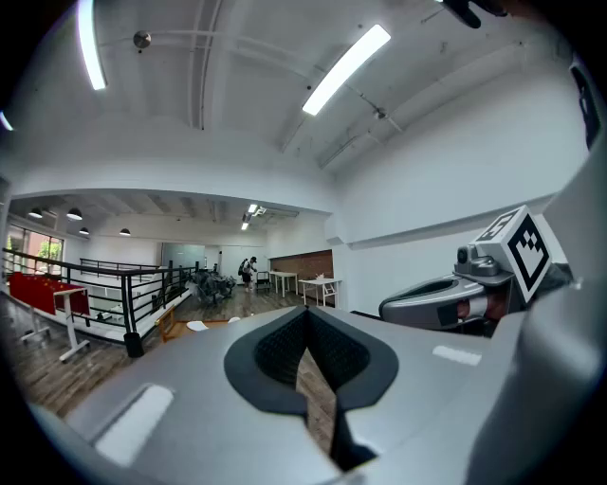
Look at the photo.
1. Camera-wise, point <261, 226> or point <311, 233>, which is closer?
point <311, 233>
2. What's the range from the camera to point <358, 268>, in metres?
2.68 m
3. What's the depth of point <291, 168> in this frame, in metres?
2.60 m
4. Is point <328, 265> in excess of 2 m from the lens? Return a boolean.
true
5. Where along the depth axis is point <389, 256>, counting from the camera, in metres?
2.17 m
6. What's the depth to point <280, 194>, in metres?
2.38 m
